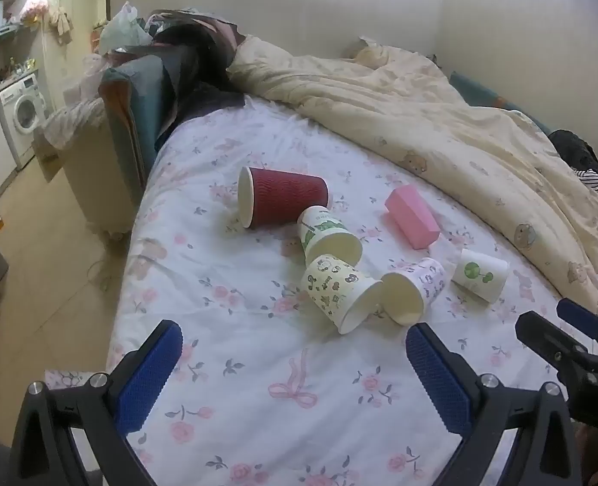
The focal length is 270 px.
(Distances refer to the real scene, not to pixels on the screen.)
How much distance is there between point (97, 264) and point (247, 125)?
78.6cm

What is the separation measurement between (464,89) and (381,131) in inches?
43.93

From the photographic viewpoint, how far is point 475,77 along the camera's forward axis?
1.064 meters

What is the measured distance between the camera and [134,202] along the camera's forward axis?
51.1 cm

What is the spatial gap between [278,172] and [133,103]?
29.9 cm

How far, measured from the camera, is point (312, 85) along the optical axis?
26.96 inches

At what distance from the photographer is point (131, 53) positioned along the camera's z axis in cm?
45.7

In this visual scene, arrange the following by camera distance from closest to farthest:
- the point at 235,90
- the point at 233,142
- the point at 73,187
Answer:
the point at 233,142, the point at 73,187, the point at 235,90

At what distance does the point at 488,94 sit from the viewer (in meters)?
0.967

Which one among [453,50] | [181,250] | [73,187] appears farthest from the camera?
[453,50]

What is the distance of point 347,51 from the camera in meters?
1.269

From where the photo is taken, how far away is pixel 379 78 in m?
0.977

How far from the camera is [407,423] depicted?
0.696ft

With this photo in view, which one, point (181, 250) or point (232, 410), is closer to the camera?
point (232, 410)

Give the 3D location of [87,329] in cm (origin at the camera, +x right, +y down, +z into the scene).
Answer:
(-71.0, 28.7, 64.8)

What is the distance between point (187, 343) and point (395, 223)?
368mm

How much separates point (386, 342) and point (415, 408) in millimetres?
88

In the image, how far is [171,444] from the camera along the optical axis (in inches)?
6.32

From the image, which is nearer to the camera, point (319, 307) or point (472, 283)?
point (319, 307)

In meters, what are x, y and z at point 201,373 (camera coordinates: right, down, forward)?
(-0.096, 0.128, 0.225)

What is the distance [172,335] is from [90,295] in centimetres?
95.7

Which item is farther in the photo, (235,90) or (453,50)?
(453,50)

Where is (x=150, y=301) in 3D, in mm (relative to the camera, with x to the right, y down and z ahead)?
(-165, 65, 257)
